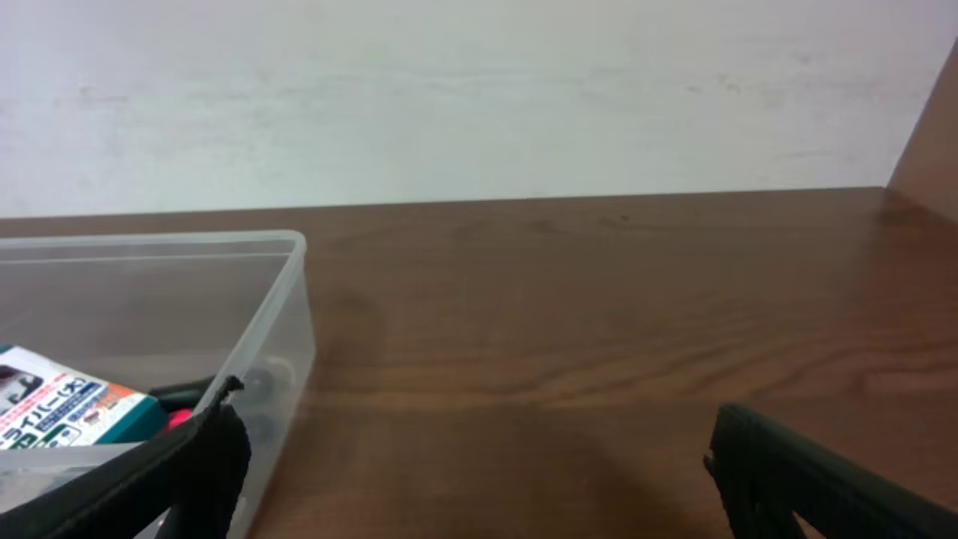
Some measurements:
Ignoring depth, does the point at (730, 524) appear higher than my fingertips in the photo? No.
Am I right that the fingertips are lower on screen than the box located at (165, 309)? Yes.
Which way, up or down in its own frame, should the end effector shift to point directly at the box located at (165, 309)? down
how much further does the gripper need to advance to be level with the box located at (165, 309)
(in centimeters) 23.9
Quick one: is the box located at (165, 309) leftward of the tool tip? Yes.
